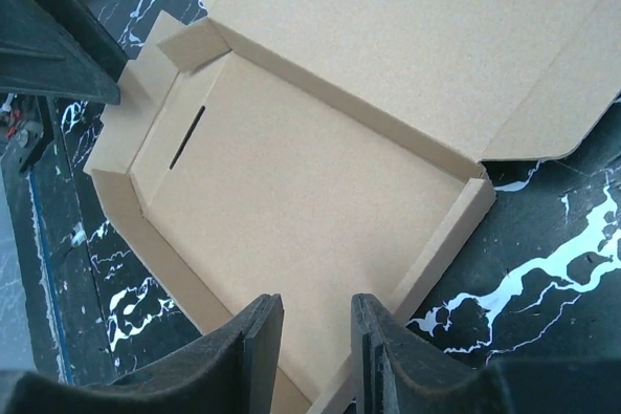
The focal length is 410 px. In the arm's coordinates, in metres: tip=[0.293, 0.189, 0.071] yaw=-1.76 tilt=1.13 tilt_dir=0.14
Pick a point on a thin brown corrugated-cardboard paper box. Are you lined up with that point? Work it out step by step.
Thin brown corrugated-cardboard paper box: pixel (289, 149)
Where the gripper would land if lowered straight down: (382, 304)
Error right in the image: about -0.054 m
Error up in the image: about 0.088 m
Image right, in the arm's axes = (cos(yaw), sin(yaw)) = (cos(-1.76), sin(-1.76)) = (-0.188, -0.982)
Image up, in the arm's axes = (-sin(yaw), cos(yaw)) = (0.982, -0.188)
Move = error right * image right + error up * image up = -0.054 * (-0.188, -0.982) + 0.088 * (0.982, -0.188) = (0.097, 0.036) m
Goal = tip + move = (0.293, 0.189) + (0.097, 0.036) = (0.390, 0.225) m
Distance to move = sqrt(0.097^2 + 0.036^2) = 0.103 m
Lined up (within 0.02 m)? 0.103 >= 0.02, so no
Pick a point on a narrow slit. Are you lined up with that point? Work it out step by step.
Narrow slit: pixel (186, 136)
Where the gripper would land if lowered straight down: (382, 304)
Error right in the image: about -0.145 m
Error up in the image: about 0.118 m
Image right, in the arm's axes = (cos(yaw), sin(yaw)) = (cos(-1.76), sin(-1.76)) = (-0.188, -0.982)
Image up, in the arm's axes = (-sin(yaw), cos(yaw)) = (0.982, -0.188)
Move = error right * image right + error up * image up = -0.145 * (-0.188, -0.982) + 0.118 * (0.982, -0.188) = (0.143, 0.120) m
Goal = tip + move = (0.293, 0.189) + (0.143, 0.120) = (0.436, 0.309) m
Distance to move = sqrt(0.143^2 + 0.120^2) = 0.187 m
Lined up (within 0.02 m)? 0.187 >= 0.02, so no
